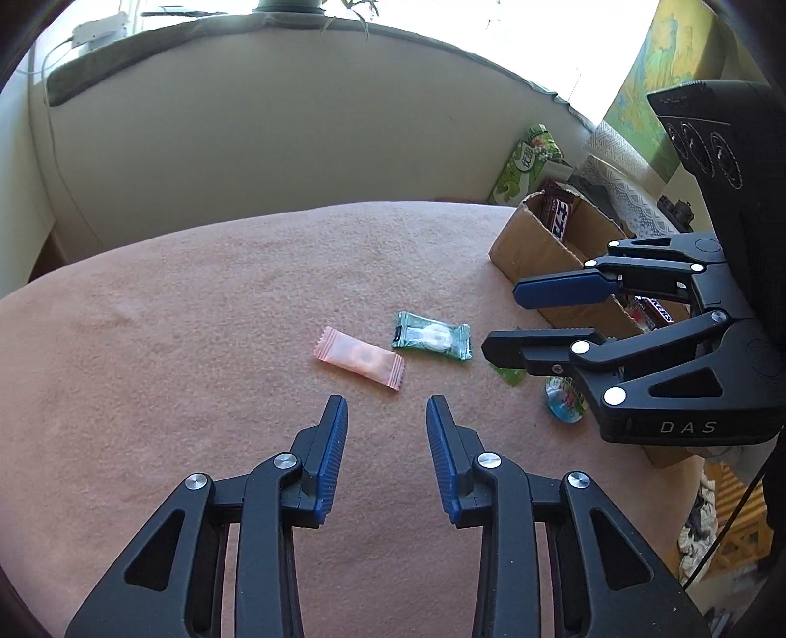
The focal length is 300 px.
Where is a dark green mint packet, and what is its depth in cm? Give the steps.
Pixel: (433, 336)
Endpoints: (395, 329), (469, 342)
Span in pixels = sqrt((469 - 395)^2 + (342 - 329)^2) = 75 px
Physical span ≈ 4.7 cm
Distance from the camera = focal length * physical span / span in pixels = 300 * 4.7 / 75 = 18.8 cm
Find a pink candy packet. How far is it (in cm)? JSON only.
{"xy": [359, 358], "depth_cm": 16.0}
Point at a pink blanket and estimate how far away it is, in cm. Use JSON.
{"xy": [196, 319], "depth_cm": 14.9}
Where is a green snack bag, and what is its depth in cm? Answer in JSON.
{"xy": [528, 164], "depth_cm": 71.1}
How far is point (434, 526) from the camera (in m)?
0.119
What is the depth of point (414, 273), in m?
0.210
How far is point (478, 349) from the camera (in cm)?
18.6
